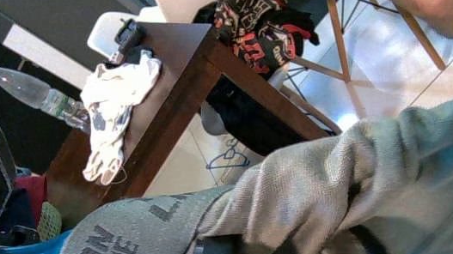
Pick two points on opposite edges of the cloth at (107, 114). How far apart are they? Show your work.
True size ≈ 27.8 cm
Edges: (83, 174), (128, 63)
Apparent size = √((128 − 83)² + (174 − 63)²) = 120 px
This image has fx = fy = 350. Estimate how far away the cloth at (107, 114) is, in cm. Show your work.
Distance from the camera = focal length × true size / apparent size = 350 × 27.8 / 120 = 81.1 cm
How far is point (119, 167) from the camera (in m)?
0.65
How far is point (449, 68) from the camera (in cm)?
96.5
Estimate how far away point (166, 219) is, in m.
0.10
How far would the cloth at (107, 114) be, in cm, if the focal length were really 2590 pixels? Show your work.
Distance from the camera = focal length × true size / apparent size = 2590 × 27.8 / 120 = 600.0 cm
